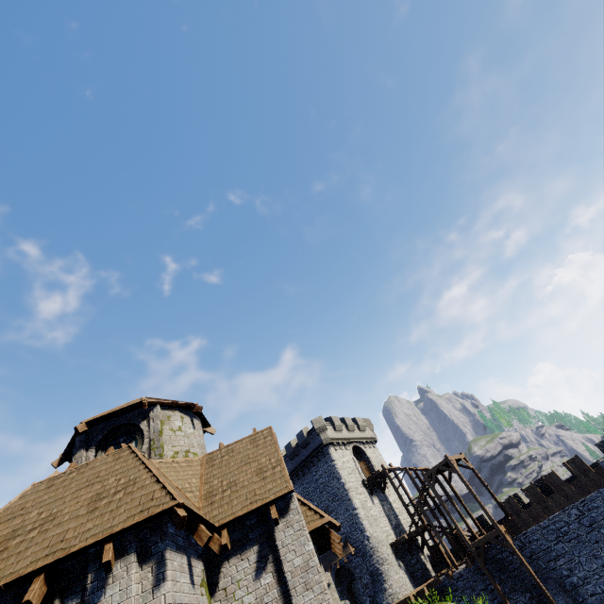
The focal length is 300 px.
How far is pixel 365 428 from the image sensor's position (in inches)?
1609

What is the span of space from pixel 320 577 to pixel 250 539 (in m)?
2.28

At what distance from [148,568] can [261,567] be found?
11.8 feet

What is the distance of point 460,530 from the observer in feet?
84.7

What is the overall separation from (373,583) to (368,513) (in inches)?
204

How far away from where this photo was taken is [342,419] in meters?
39.6

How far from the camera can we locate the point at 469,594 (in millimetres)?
24203

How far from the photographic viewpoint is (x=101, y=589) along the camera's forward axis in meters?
6.24

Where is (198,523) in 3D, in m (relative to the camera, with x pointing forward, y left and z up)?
(8.02, 2.74, -5.87)

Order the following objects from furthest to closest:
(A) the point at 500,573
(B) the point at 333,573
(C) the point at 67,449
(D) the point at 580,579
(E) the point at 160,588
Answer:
(B) the point at 333,573 > (A) the point at 500,573 > (D) the point at 580,579 > (C) the point at 67,449 > (E) the point at 160,588

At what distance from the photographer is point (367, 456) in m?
37.9

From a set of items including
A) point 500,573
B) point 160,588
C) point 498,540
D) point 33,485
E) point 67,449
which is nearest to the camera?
point 160,588

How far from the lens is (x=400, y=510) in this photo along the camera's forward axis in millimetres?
34062

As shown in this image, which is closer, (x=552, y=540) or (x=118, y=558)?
(x=118, y=558)

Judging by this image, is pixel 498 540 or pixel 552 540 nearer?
pixel 552 540

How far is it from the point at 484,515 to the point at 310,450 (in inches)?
709

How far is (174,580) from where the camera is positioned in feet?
21.8

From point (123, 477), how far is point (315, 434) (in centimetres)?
3020

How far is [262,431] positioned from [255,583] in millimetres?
5109

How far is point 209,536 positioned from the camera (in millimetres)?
7707

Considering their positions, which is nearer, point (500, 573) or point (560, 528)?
point (560, 528)

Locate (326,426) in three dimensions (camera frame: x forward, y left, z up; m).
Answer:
(35.75, -2.85, -14.69)

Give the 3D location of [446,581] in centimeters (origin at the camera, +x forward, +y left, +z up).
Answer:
(2552, -1224, -2364)
